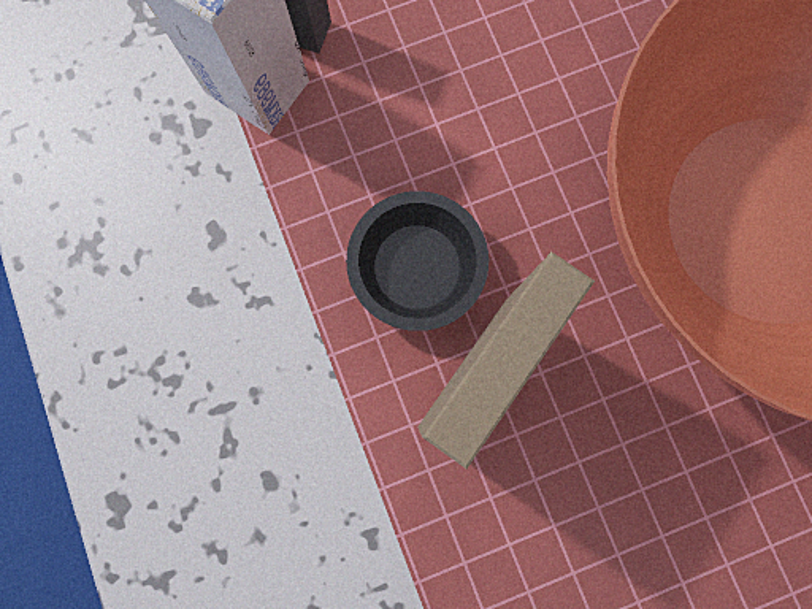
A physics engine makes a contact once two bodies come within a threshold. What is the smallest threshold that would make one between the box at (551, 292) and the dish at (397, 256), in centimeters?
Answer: 0.9
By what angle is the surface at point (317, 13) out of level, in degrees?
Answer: 90
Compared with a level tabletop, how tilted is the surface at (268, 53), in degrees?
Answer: 90
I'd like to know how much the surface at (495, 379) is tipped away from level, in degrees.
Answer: 0
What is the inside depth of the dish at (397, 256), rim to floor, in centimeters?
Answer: 1.3
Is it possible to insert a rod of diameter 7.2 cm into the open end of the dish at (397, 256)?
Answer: no
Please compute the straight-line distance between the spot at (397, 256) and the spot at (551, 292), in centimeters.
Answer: 9.7
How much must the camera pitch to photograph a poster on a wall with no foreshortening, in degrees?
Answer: 82
